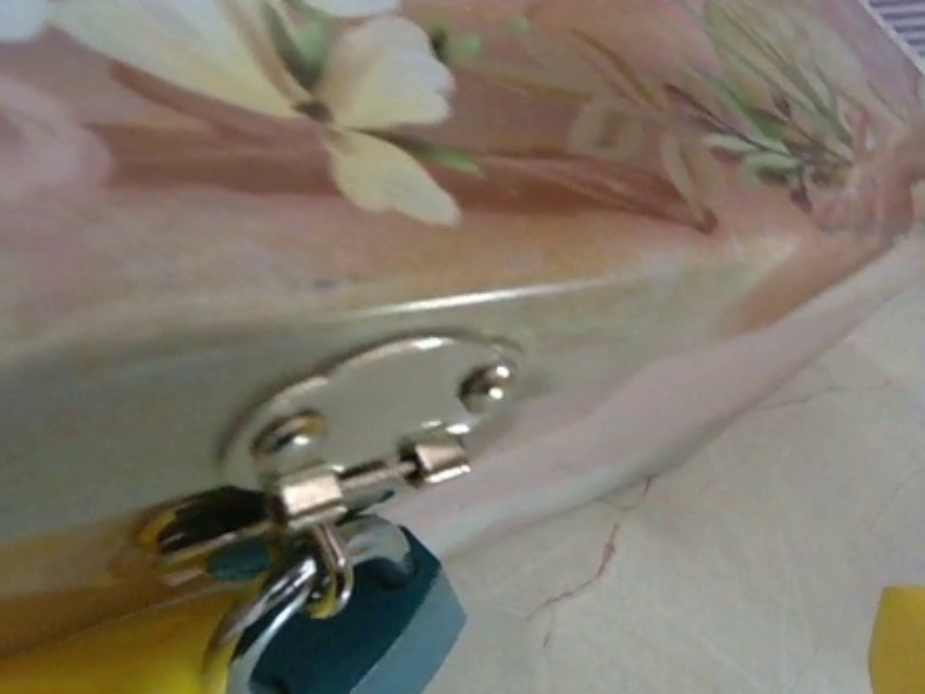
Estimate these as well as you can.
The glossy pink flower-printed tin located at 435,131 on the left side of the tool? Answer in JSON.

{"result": true}

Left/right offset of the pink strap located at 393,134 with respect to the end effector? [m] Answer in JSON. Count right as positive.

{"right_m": null}

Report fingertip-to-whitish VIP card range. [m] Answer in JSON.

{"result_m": null}

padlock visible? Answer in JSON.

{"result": true}

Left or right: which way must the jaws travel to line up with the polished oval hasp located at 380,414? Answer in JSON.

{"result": "left"}

